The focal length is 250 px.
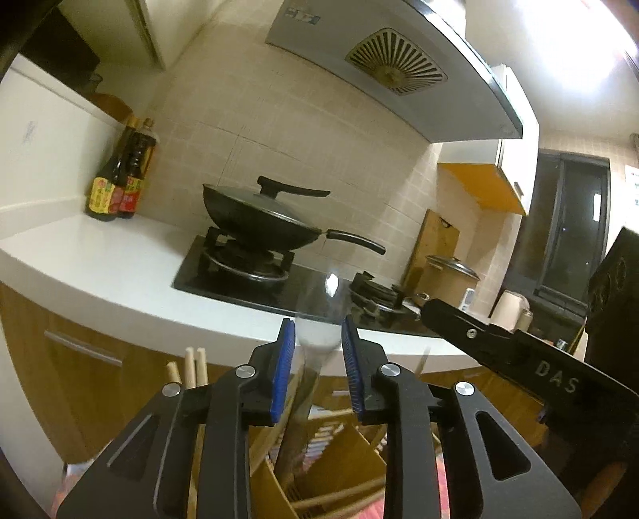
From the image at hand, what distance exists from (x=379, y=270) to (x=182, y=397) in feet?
3.558

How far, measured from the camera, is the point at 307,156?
0.833 metres

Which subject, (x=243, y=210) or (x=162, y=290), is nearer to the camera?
(x=162, y=290)

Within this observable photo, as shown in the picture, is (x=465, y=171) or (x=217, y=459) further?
(x=465, y=171)

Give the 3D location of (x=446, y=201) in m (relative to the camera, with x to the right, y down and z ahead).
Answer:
(0.685, -0.341, 1.164)

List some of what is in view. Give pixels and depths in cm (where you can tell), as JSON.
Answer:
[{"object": "wooden holder", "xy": [340, 447], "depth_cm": 16.8}, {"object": "blurred pale utensil", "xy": [316, 339]}]

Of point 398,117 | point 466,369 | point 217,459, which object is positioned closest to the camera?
point 217,459

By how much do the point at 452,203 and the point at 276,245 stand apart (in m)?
1.100

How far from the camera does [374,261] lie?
107.6 centimetres

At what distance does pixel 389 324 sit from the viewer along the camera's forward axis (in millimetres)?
559

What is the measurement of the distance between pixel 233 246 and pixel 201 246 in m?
0.106

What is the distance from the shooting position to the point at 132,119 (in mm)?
398

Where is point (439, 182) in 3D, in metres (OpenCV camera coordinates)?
(0.617, -0.423, 1.109)

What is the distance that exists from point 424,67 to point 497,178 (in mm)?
621

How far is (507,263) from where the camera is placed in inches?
50.11

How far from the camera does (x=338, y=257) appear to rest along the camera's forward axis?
1001 mm

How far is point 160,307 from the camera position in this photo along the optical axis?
0.252 metres

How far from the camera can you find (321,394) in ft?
1.232
